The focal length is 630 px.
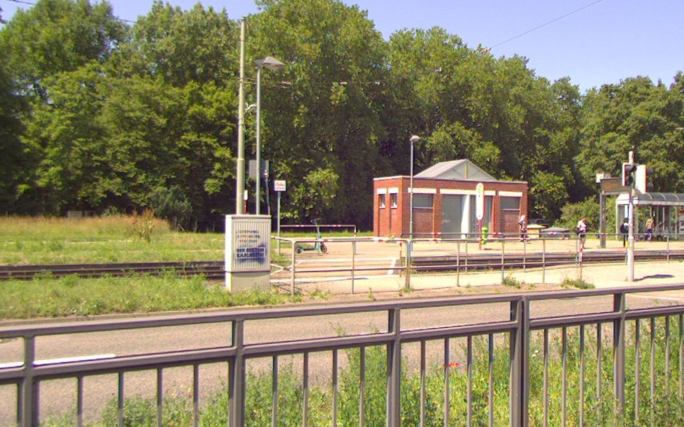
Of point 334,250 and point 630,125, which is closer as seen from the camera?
point 334,250

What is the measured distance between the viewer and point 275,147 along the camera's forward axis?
61421 mm

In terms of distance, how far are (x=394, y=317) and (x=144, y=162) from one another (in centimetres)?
4407

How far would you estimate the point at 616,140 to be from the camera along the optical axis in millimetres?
60073

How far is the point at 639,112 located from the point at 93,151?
47182 millimetres

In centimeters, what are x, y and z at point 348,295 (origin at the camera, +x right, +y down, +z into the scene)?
(13, 147, 1176)

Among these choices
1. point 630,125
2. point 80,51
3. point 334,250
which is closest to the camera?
point 334,250

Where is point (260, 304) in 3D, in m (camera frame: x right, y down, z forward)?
(-1.37, 1.50, 11.04)

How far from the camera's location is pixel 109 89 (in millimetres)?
51520

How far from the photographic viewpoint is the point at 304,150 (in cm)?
5765

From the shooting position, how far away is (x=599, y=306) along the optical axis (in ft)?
35.0

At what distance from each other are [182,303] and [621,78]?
65962mm

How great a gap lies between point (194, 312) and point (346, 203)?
5016 cm

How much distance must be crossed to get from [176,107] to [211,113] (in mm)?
3361

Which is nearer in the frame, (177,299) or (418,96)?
(177,299)

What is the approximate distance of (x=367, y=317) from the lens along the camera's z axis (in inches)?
386

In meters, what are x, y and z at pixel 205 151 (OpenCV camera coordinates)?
(-10.76, -4.80, 51.73)

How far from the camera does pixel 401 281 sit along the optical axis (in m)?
12.9

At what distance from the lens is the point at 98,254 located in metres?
19.0

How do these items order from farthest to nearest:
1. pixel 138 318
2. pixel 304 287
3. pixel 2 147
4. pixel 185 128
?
pixel 185 128 → pixel 2 147 → pixel 304 287 → pixel 138 318

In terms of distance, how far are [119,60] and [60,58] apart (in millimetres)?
8490

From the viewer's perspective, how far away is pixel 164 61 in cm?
6373
